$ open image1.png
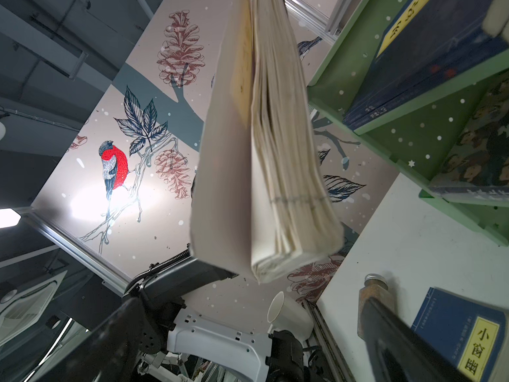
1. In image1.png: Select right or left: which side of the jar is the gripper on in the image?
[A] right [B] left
[B] left
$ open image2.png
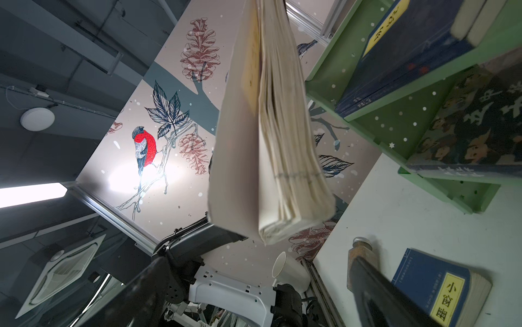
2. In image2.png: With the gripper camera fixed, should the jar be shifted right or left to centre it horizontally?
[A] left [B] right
[A] left
